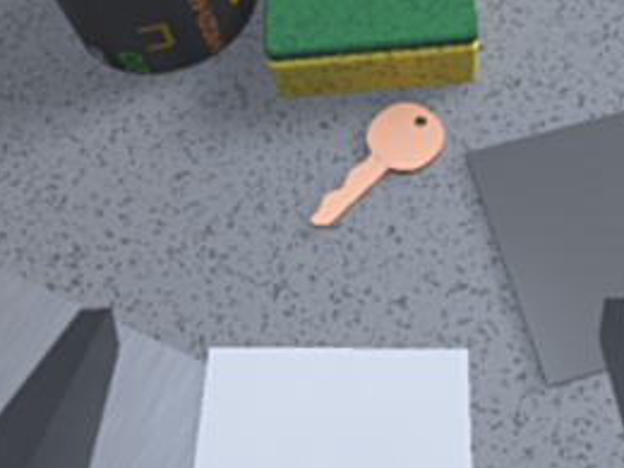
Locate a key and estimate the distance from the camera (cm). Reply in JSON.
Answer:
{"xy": [387, 154], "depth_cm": 25.1}

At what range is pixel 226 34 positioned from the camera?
0.886 feet

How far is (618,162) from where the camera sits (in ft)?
0.789

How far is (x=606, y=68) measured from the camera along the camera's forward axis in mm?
256

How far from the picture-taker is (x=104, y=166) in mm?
268

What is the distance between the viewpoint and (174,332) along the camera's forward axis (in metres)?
0.243

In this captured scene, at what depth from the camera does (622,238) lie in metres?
0.232

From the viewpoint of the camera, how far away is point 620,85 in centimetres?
25.3

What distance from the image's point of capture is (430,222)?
245 mm
